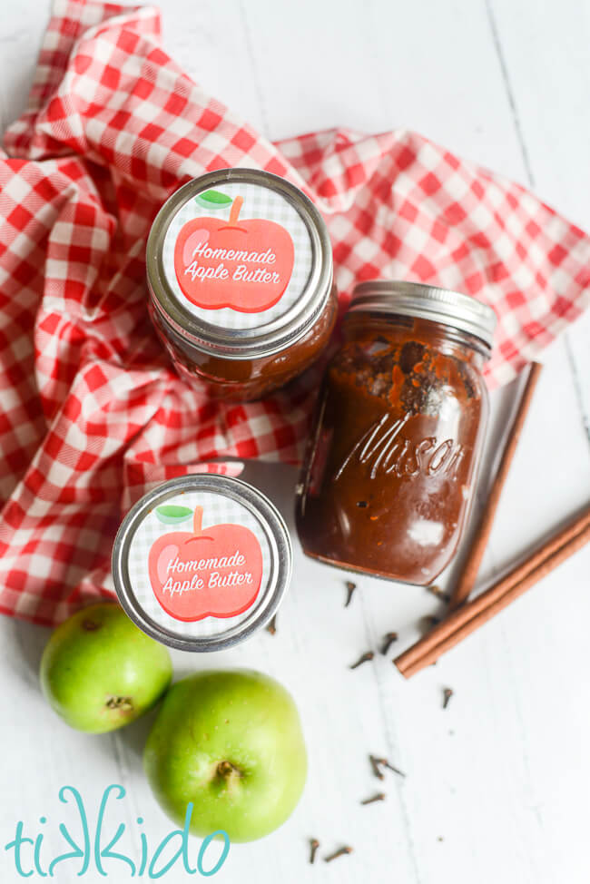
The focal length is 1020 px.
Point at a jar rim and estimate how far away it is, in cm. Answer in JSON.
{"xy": [268, 329], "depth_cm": 38.7}
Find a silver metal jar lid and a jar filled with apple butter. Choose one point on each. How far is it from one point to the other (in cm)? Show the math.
Silver metal jar lid: pixel (246, 279), depth ≈ 38.9 cm
Jar filled with apple butter: pixel (397, 434), depth ≈ 42.5 cm
Difference across the image ≈ 8.5 cm
Depth difference = 42.5 - 38.9 = 3.6 cm
Total distance = √(difference across the image² + depth difference²) = √(8.5² + 3.6²) = 9.2 cm
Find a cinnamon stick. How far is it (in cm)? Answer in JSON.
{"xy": [496, 493], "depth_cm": 49.3}
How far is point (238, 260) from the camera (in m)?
0.39
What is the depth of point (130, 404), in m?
0.47
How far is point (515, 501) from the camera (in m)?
0.51
